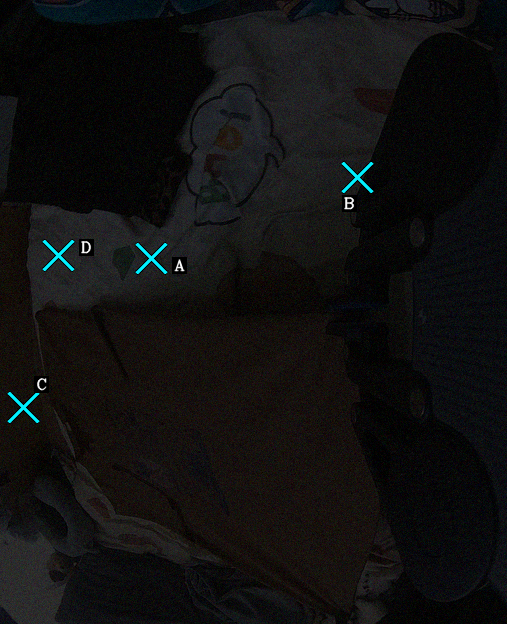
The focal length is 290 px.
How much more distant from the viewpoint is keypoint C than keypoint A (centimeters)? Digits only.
21.4
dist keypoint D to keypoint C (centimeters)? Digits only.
50.3
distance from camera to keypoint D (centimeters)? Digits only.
41.3
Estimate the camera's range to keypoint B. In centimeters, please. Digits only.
26.7
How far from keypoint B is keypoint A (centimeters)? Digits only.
26.7
